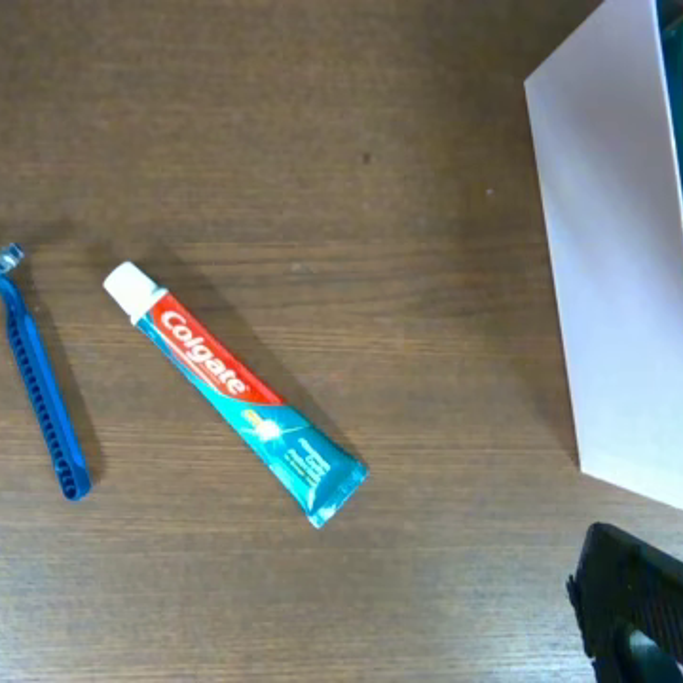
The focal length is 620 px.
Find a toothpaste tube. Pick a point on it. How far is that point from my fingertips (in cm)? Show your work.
Where the fingertips would meet: pixel (277, 561), depth: about 9.5 cm
Toothpaste tube: pixel (317, 473), depth: about 27.5 cm
Ahead = object depth - fingertip depth = 27.5 - 9.5 = 18.0 cm
Right of the fingertips: about 1.6 cm
Down from the fingertips: about 2.4 cm
Distance = sqrt(ahead^2 + right^2 + down^2) = sqrt(18.0^2 + 1.6^2 + 2.4^2) = 18.2 cm
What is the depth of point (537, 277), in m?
0.291
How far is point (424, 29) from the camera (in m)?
0.291
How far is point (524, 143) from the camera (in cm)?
29.2
